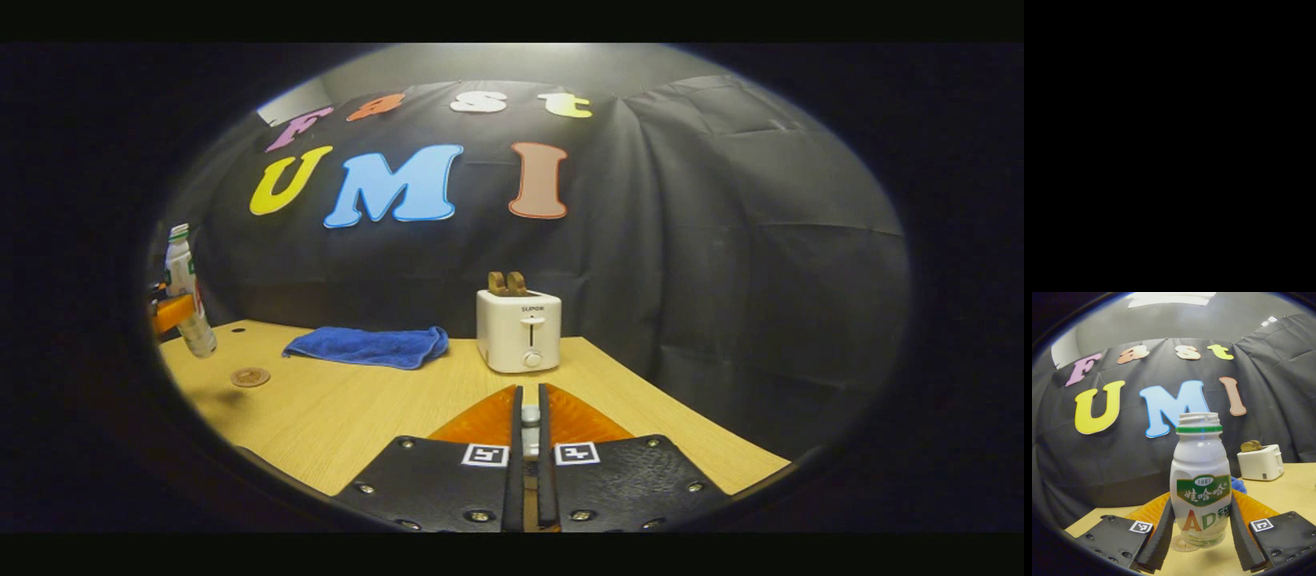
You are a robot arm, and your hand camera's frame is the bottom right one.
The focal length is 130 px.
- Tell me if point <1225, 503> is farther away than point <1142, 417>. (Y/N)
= N
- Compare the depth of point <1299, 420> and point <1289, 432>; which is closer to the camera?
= point <1299, 420>
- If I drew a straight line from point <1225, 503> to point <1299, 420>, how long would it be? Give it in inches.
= 37.5
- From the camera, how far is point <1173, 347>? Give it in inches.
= 30.8
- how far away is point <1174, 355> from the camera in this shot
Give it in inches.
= 29.8
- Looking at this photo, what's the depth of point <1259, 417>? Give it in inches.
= 29.4
